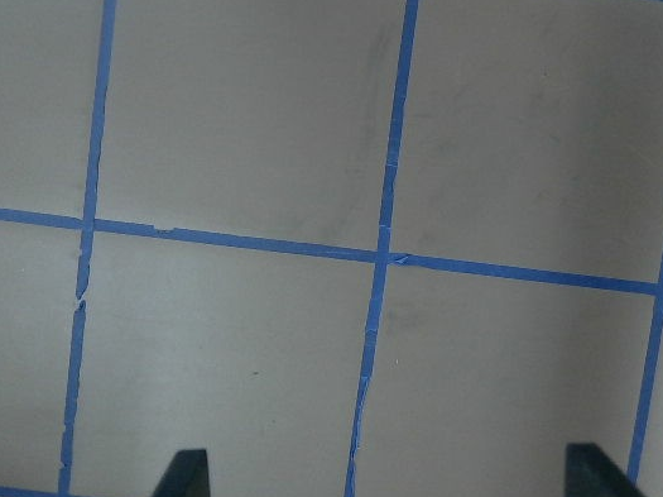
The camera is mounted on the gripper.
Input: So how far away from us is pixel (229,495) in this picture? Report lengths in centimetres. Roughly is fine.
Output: 50 centimetres.
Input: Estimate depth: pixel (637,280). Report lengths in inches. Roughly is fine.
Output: 19 inches.
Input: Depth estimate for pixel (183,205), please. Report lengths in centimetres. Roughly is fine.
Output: 48 centimetres.
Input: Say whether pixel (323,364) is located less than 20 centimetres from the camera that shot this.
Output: No.
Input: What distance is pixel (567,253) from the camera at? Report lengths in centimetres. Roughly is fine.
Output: 48 centimetres.
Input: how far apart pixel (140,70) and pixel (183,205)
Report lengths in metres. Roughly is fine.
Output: 0.11 metres.
